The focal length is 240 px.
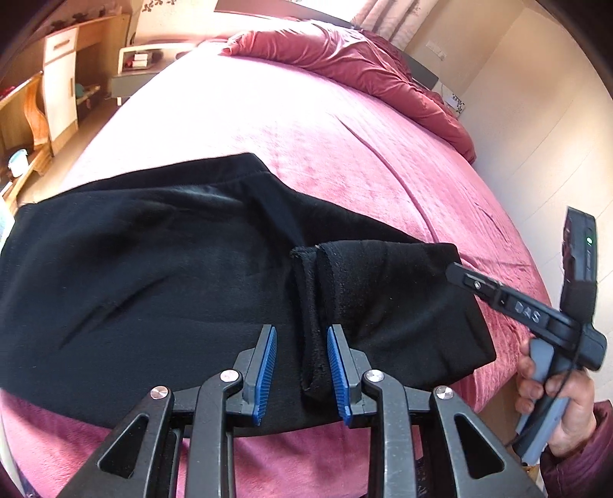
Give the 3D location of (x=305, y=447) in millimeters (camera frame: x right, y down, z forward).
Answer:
(4, 142, 148)

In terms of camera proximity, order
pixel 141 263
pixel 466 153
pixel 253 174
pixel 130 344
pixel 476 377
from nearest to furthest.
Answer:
pixel 130 344 < pixel 141 263 < pixel 253 174 < pixel 476 377 < pixel 466 153

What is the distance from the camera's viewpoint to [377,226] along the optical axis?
24.8 cm

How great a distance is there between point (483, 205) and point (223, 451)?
3.156 ft

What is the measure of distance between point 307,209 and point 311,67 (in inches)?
37.77

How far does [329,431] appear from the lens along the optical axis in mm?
161

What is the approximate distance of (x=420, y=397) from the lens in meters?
0.069

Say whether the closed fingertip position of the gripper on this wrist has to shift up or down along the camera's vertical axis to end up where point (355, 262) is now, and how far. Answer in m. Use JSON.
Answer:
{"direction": "up", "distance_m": 0.040}

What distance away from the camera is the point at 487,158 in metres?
1.438

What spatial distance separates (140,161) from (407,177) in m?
0.463

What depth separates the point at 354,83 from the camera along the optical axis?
2.667ft

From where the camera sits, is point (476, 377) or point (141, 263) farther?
point (476, 377)

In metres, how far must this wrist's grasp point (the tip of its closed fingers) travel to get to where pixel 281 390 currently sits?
0.059

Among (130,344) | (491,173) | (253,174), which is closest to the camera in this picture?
(130,344)

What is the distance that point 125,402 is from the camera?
10.4 centimetres

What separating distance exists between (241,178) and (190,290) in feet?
0.383

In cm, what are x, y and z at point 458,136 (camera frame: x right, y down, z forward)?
(97.7, -81.8, 104.6)

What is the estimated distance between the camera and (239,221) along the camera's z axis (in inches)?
8.18

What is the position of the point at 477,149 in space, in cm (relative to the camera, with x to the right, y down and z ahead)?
(166.0, -111.7, 153.4)

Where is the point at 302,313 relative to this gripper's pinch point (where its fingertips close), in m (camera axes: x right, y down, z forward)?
(0.001, 0.001, 0.054)

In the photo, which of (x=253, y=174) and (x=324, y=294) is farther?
(x=253, y=174)

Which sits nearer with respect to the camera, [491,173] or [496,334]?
[496,334]

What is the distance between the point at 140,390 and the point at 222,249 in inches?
5.14

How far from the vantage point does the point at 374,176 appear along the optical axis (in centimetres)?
36.4

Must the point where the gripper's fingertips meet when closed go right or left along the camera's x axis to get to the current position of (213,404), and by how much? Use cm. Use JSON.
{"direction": "left", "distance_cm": 2.8}

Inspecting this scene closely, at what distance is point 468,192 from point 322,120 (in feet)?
1.844

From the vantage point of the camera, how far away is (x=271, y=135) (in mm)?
326
